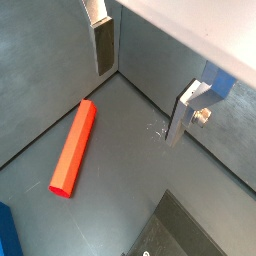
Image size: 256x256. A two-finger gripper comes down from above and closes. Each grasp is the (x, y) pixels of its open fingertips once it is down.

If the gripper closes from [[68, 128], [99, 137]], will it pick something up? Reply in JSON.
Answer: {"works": true}

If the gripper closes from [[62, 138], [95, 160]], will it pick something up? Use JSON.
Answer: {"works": true}

